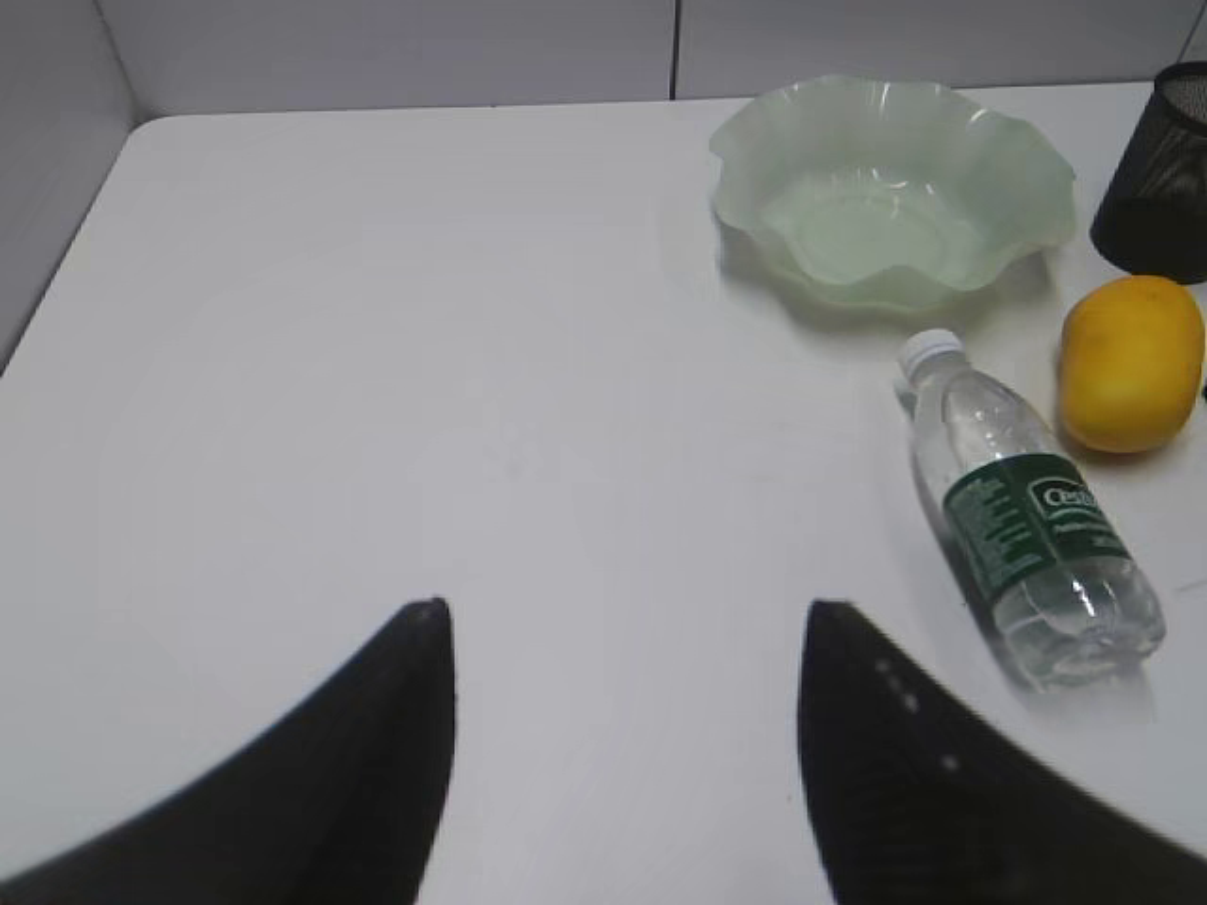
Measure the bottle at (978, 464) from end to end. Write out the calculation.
Physical size ~ 17.6 cm
Edge pixels: (903, 345), (1110, 671)
Size in the image = sqrt((1110 - 903)**2 + (671 - 345)**2) = 386 px
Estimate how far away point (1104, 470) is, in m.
0.456
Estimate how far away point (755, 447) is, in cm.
46.5
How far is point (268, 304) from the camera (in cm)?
54.0
